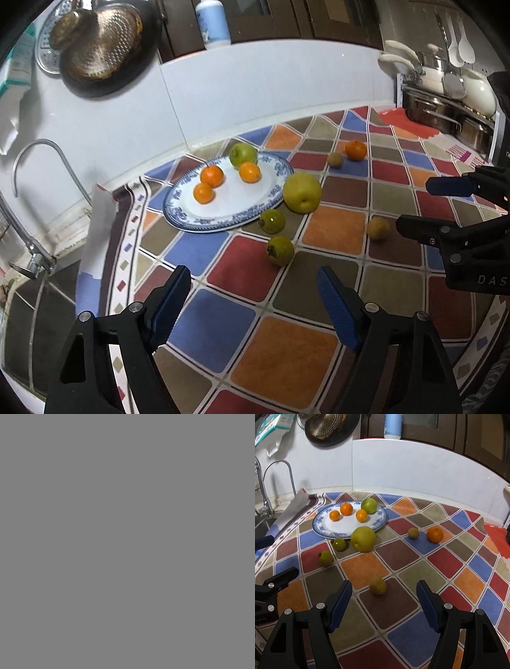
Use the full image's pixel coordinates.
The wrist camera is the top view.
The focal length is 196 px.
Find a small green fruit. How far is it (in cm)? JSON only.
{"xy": [281, 251], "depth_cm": 17.9}
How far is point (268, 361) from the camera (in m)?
0.12
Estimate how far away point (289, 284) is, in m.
0.17
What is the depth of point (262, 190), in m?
0.29
